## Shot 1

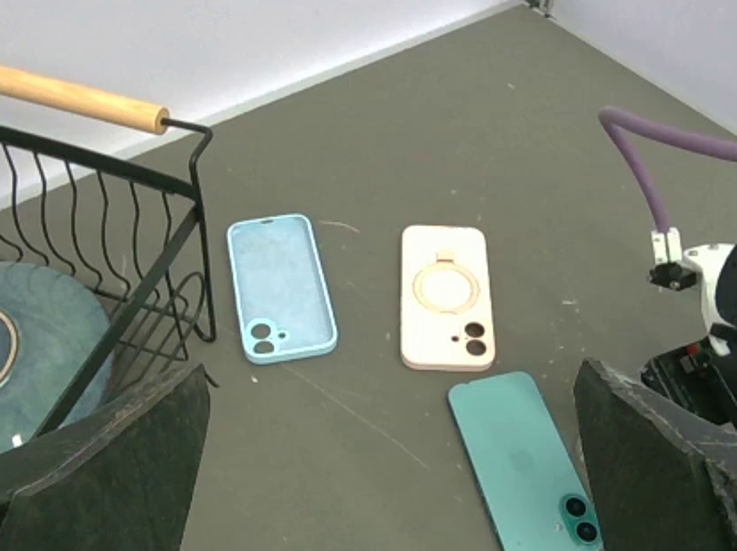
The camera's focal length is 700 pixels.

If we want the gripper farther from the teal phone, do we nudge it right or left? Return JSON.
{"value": "left"}
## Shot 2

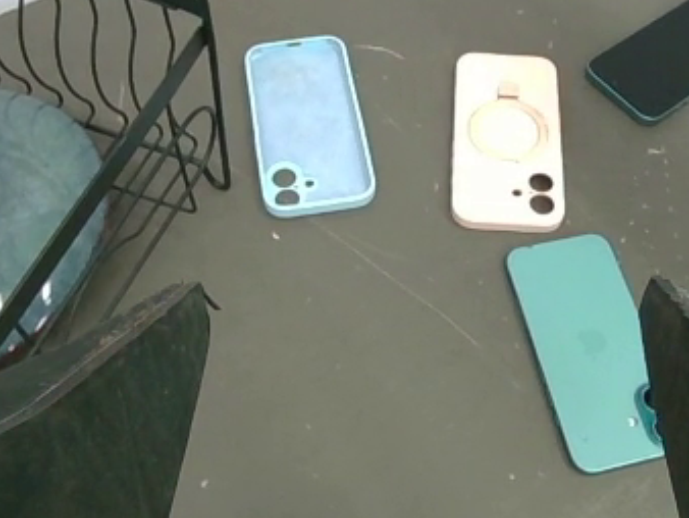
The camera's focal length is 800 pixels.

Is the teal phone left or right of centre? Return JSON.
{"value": "right"}
